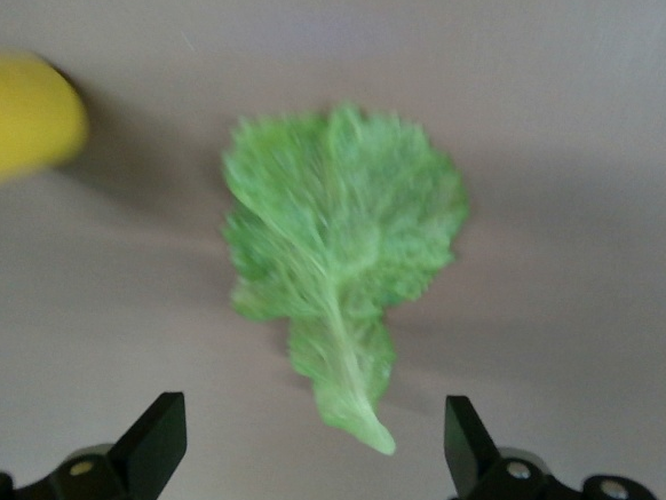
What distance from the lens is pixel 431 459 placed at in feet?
0.956

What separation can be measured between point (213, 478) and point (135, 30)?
279 millimetres

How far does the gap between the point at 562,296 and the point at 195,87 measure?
0.216 metres

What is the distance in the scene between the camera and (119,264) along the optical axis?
0.243 m

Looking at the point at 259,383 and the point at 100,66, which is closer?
the point at 100,66

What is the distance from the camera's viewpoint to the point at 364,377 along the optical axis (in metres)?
0.233

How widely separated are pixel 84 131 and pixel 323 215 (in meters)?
0.122

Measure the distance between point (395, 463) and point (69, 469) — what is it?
23.4 cm

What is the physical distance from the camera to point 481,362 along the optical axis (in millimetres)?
257

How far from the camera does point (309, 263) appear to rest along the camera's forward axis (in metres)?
0.213

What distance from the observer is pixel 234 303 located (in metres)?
0.238

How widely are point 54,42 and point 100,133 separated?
4.1 cm

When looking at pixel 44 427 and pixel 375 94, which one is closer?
pixel 375 94

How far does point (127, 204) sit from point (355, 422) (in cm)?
16.2

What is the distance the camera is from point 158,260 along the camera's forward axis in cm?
24.0

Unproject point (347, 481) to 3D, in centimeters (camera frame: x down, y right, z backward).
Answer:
(15.8, 1.0, -30.4)

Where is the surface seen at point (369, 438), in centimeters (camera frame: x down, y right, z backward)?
(9.6, 1.8, -22.6)

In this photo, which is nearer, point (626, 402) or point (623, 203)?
point (623, 203)

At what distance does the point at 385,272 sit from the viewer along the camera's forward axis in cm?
22.2

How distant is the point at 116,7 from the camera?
0.191m

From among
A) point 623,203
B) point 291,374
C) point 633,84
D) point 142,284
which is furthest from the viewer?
point 291,374

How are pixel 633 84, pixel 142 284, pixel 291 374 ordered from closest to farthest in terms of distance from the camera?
pixel 633 84 → pixel 142 284 → pixel 291 374

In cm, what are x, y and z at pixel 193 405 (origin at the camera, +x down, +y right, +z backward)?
(9.8, -8.7, -28.2)
